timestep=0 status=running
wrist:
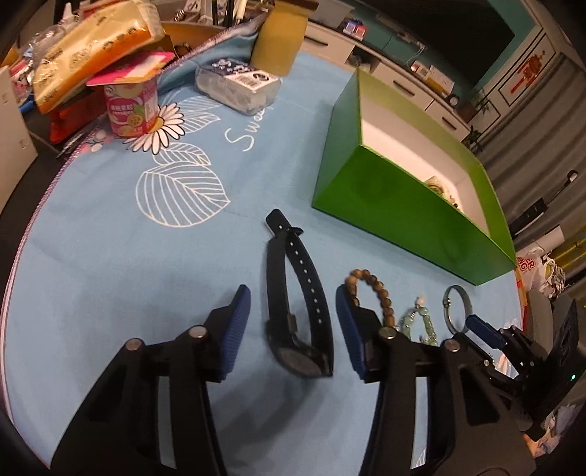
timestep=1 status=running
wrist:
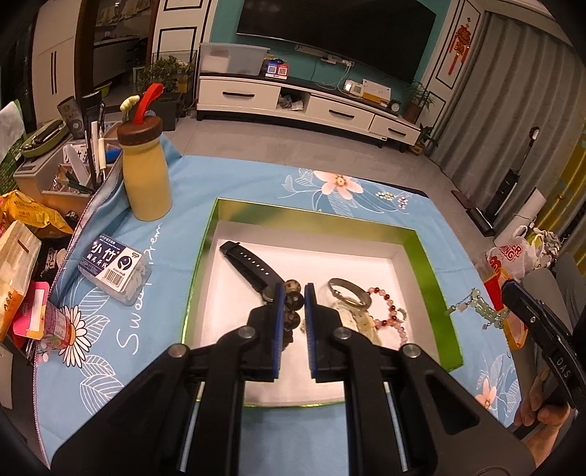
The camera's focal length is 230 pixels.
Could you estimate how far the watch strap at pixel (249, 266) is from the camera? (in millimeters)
245
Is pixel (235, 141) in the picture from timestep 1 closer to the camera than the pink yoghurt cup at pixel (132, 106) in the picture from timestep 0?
No
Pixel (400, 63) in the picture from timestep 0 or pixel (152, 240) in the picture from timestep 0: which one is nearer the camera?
pixel (152, 240) in the picture from timestep 0
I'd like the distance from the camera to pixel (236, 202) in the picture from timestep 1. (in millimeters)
245
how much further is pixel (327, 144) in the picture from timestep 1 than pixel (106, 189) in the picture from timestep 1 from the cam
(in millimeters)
1453
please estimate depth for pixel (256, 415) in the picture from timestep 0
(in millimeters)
101
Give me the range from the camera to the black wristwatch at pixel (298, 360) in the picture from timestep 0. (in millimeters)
109
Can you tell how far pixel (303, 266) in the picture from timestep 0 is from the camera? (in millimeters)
147
